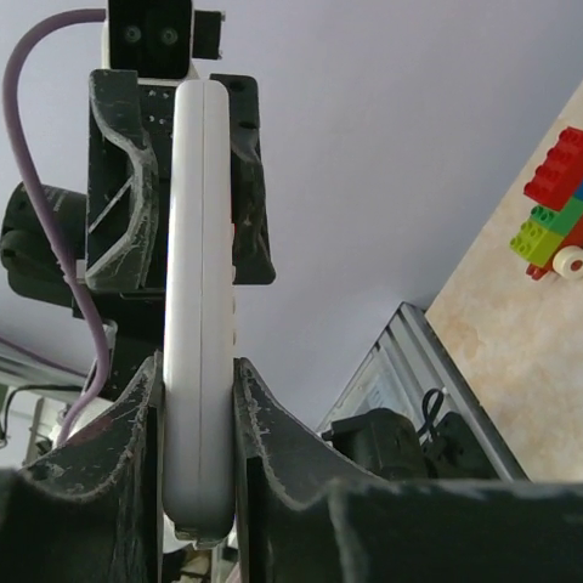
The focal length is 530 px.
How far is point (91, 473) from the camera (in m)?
0.073
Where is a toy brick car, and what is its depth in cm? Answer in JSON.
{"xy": [578, 193], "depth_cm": 43.2}
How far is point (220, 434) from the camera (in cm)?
11.3
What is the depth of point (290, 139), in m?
0.622
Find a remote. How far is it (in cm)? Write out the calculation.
Position in the image: (198, 278)
Edge pixels: (166, 305), (233, 306)
Size in the image = sqrt((233 - 166)^2 + (306 - 305)^2) = 67 px
Real size ≈ 1.6 cm
Distance = focal length * real size / size in the image = 530 * 1.6 / 67 = 12.7 cm
